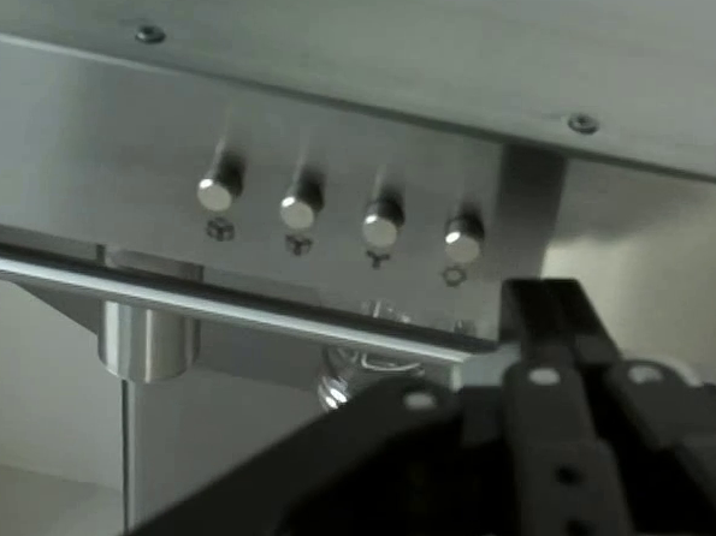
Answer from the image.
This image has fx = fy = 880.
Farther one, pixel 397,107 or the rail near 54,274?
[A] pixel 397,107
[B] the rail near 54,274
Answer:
B
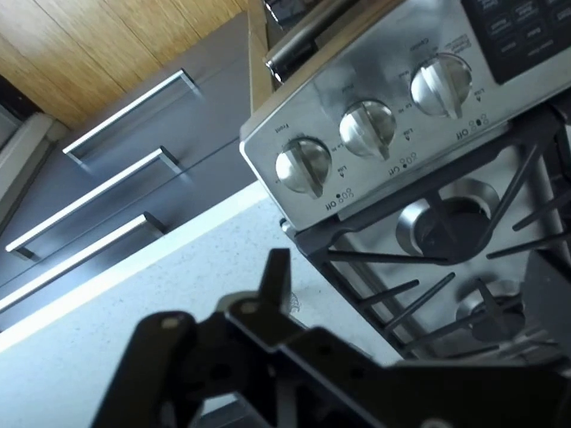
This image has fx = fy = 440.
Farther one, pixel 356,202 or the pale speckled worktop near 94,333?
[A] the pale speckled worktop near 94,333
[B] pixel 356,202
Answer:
A
